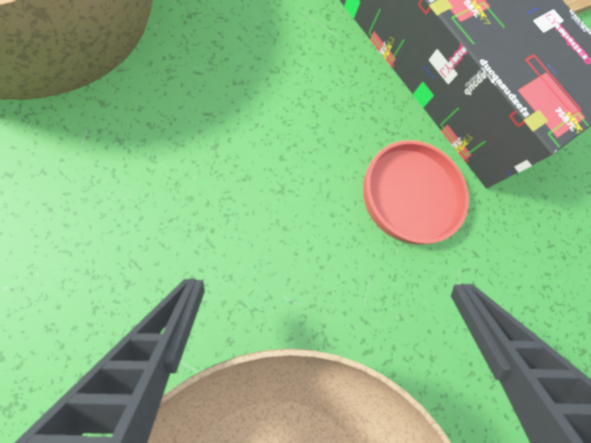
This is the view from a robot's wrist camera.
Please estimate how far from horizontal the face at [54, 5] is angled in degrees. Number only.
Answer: 89
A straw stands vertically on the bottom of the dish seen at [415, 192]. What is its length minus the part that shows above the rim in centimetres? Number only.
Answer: 0.6
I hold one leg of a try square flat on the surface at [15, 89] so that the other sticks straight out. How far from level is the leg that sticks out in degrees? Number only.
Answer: 18
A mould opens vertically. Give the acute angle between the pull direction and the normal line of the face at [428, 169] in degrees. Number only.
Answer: 0
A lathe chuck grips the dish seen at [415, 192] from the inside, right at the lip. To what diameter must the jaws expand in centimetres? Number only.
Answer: 4.8
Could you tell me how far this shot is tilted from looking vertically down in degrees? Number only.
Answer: 18
